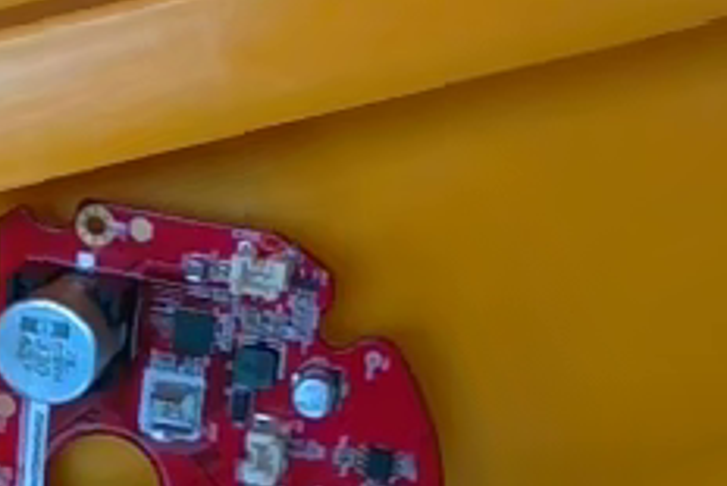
How far off is the silver cylinder at pixel (57, 343) from whoever took this picture, in cm? Digits only.
17.3
What does the silver cylinder at pixel (57, 343) measure across, in cm? Digits only.
1.7
